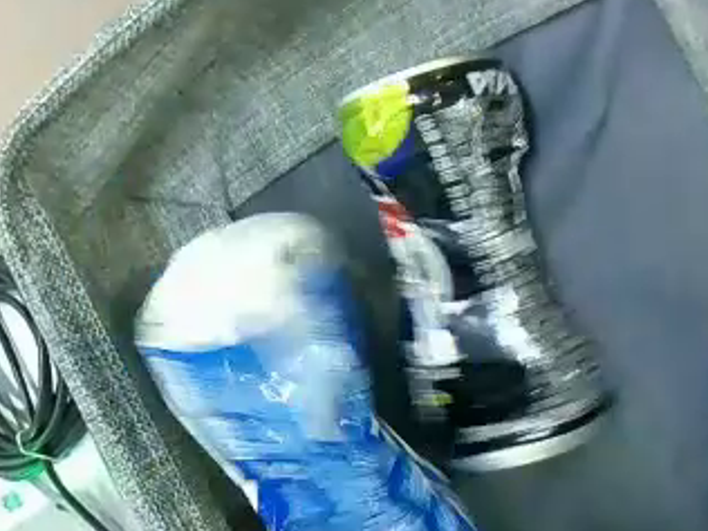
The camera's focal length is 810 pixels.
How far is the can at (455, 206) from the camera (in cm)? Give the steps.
True span: about 11.4 cm
Opposite edges: (416, 68), (529, 460)
Span in pixels = sqrt((529 - 416)^2 + (460 - 68)^2) = 408 px
Depth = focal length * true span / span in pixels = 810 * 11.4 / 408 = 22.6 cm
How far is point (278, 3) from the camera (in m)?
0.223
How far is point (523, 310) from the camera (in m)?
0.218
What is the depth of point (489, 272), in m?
0.215
